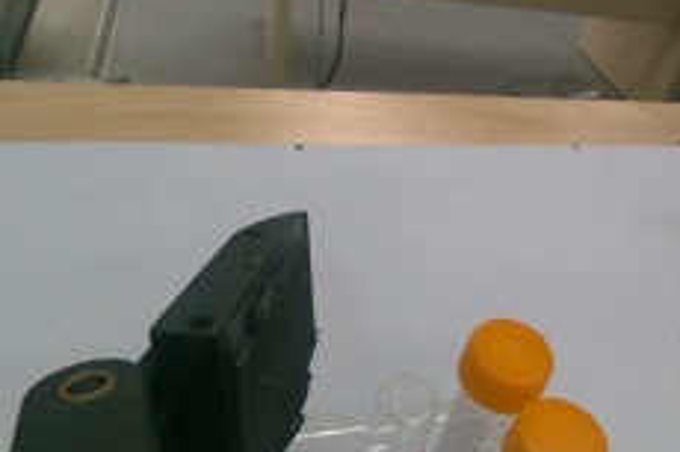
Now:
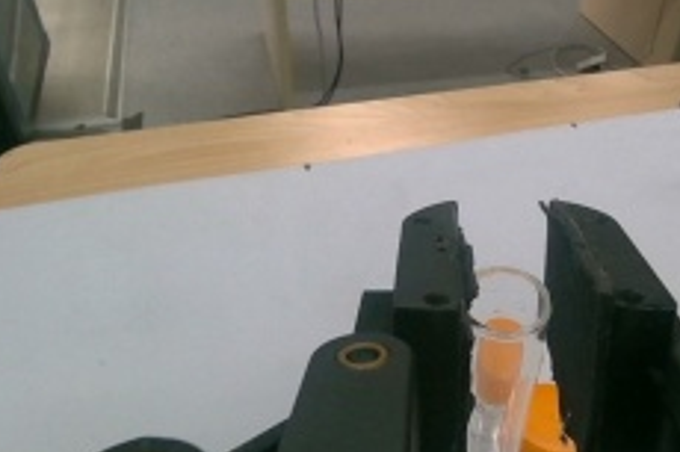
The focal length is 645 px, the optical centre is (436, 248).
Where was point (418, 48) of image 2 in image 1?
[416, 57]
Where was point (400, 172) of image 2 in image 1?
[394, 167]
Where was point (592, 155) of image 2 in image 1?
[591, 178]
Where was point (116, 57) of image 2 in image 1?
[109, 18]
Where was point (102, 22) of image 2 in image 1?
out of view
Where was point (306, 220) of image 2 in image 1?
[290, 200]
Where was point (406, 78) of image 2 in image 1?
[401, 84]
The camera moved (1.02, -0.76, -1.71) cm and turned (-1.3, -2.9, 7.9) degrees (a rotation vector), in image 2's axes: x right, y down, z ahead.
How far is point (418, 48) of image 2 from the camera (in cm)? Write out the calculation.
In image 1: (416, 57)
Lens distortion: small
Without the rotation = (416, 57) rotated by (1.3, 2.9, -7.9) degrees = (421, 44)
Parallax in y = 44 - 48 = -4 px, too small to triangulate
Estimated depth: about 206.1 cm
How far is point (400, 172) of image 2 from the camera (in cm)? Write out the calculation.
In image 1: (394, 167)
Lens distortion: small
Without the rotation = (394, 167) rotated by (1.3, 2.9, -7.9) degrees = (415, 157)
Parallax in x = 415 - 400 = 15 px
Pixels from centre = 415 - 436 = -21 px
Depth = (focal length * move right - pixels from centre * move ahead) / parallax = (645 * 1.02 - (-21) * (-1.71)) / 15 = (657.9 - 35.91) / 15 = 621.99 / 15 = 41.5 cm
